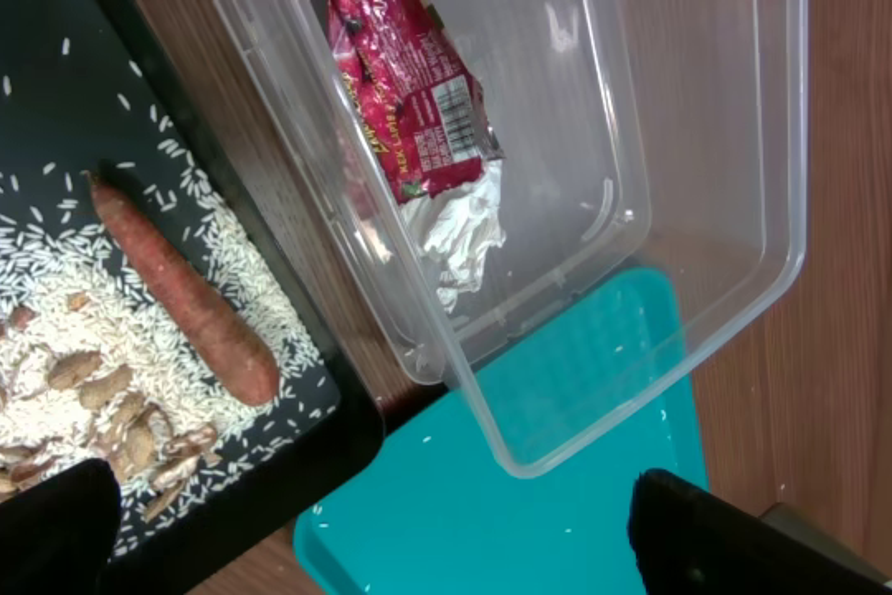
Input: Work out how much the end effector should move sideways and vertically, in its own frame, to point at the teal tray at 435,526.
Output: Shift 0.041 m right and 0.236 m down.
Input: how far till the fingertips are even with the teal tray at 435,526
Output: 0.196 m in the pointing direction.
